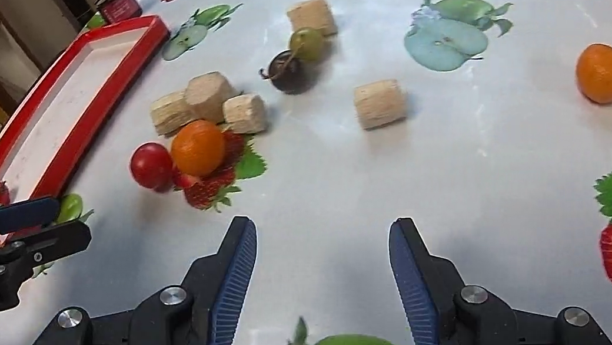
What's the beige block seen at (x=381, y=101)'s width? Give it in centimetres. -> 2.8 cm
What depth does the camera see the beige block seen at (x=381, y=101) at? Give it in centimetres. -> 19.8 cm
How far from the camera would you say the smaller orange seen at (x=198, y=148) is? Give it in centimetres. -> 21.2 cm
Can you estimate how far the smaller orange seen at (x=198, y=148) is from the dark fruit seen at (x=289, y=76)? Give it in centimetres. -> 7.5 cm
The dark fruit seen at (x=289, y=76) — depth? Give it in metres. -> 0.237 m
